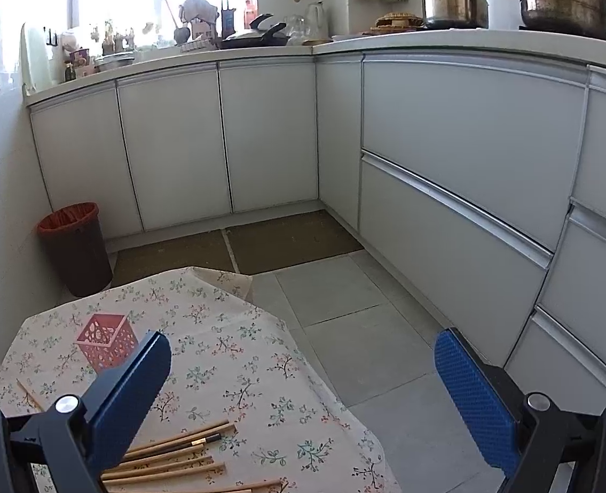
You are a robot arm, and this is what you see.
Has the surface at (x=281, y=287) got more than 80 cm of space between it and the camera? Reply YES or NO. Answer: YES
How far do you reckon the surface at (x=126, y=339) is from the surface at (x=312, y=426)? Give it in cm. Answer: 30.8
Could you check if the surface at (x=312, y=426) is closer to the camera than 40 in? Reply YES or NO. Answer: YES
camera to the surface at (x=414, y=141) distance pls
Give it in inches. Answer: 30.9
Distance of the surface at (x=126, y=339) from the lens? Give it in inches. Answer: 17.6
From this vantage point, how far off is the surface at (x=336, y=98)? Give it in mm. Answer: 1144
